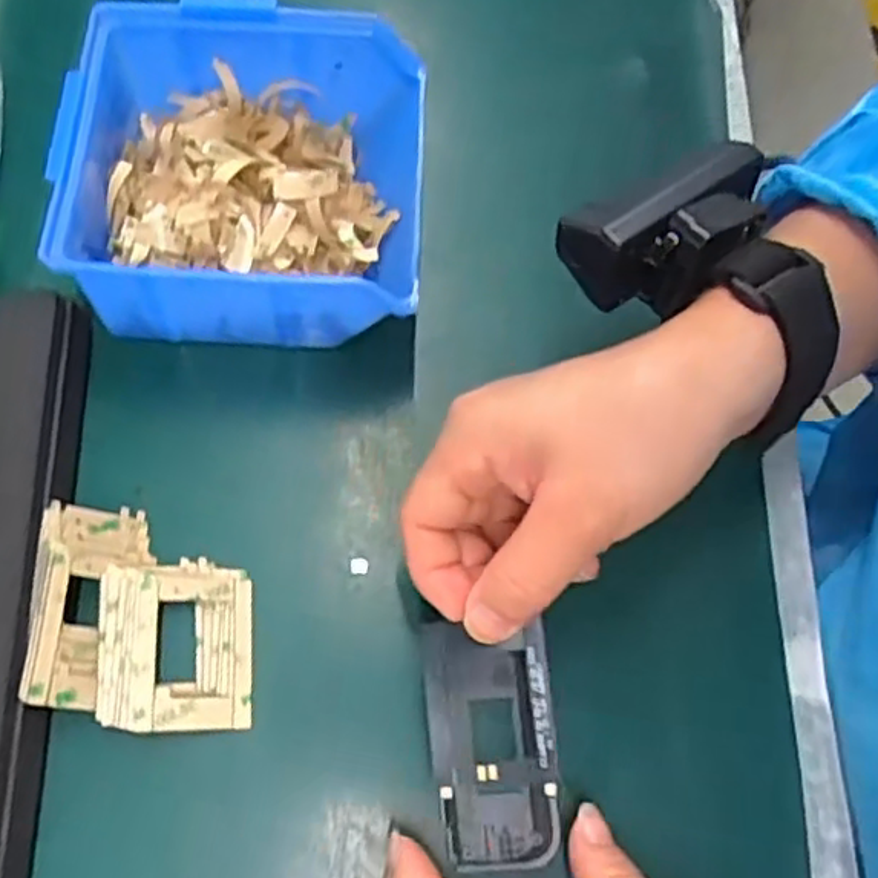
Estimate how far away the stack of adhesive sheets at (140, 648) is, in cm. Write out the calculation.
Edges: (181, 560), (180, 734)
Physical span ≈ 6.2 cm
Apparent span = √((181 - 180)² + (734 - 560)²) = 174 px
Focal length ≈ 880 px
Distance from the camera = focal length · physical span / apparent span = 880 · 6.2 / 174 = 31.4 cm
